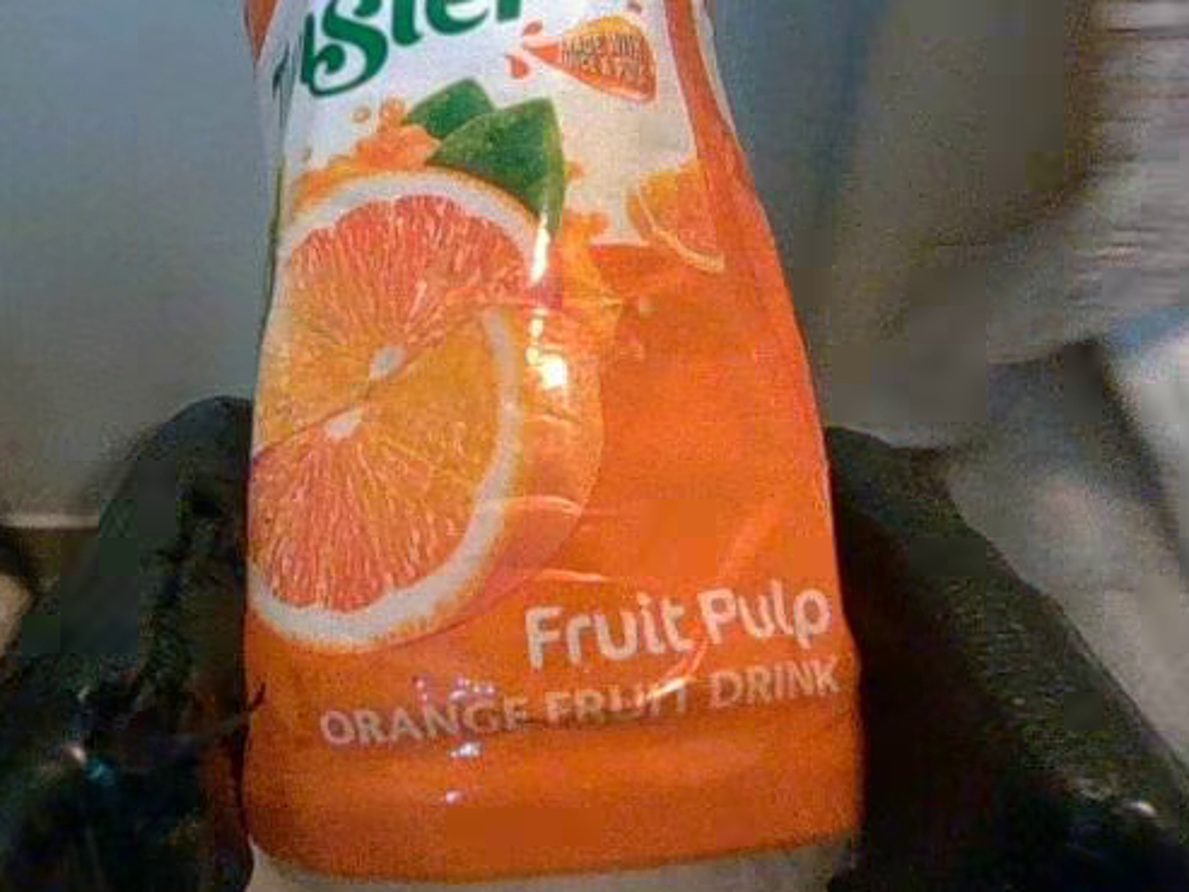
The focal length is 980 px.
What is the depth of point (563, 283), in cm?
7.0
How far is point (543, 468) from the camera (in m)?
0.064
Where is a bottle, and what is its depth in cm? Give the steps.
Pixel: (519, 360)
Edge pixels: (256, 385), (811, 381)
Size in pixels = √((811 - 256)² + (385 - 381)²) = 555 px
Real size ≈ 4.2 cm
Distance from the camera = focal length · real size / size in pixels = 980 · 4.2 / 555 = 7.4 cm
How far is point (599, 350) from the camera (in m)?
0.068
